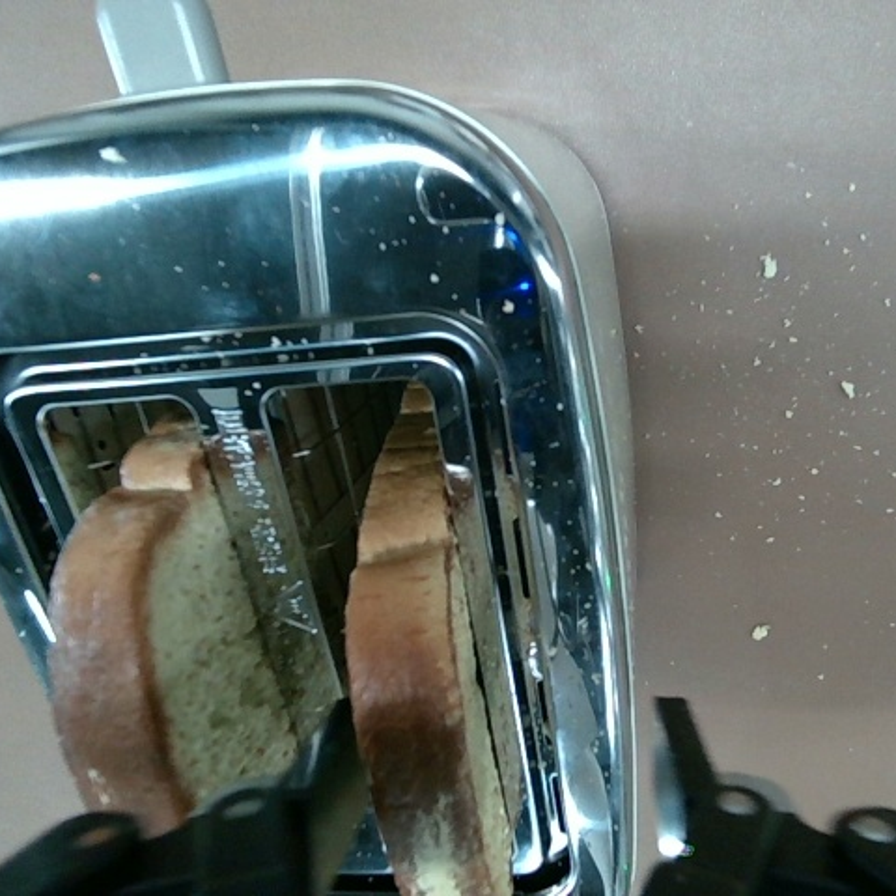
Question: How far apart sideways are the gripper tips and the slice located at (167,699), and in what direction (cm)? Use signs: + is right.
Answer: -6.1

